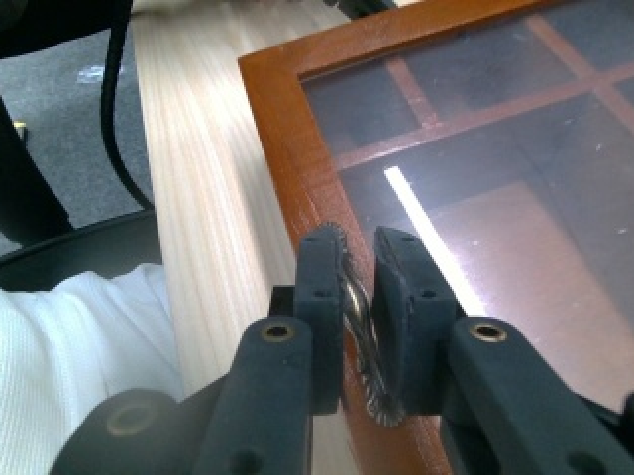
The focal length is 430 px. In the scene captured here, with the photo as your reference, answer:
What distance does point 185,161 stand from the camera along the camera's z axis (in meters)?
0.25

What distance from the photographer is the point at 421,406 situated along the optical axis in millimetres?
82

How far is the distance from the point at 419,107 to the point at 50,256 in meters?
0.37

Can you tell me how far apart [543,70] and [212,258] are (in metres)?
0.17

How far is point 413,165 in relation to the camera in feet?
0.56

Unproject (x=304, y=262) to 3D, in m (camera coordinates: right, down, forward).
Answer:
(-0.003, 0.005, 0.092)

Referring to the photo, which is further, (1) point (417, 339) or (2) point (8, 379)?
(2) point (8, 379)

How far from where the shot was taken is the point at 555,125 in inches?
6.74

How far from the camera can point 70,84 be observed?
1370 millimetres

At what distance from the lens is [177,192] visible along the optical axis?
235mm

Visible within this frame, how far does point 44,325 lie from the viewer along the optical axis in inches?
10.47

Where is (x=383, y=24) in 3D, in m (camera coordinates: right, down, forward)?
(0.029, -0.094, 0.190)

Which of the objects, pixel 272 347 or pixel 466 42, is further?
pixel 466 42

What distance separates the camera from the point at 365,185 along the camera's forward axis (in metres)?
0.17

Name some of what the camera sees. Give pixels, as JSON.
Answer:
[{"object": "small metal clasp", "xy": [355, 307]}]

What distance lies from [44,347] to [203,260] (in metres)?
0.12

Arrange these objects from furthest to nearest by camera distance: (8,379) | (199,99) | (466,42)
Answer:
(199,99), (8,379), (466,42)

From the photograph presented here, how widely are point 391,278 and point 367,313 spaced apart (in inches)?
0.62
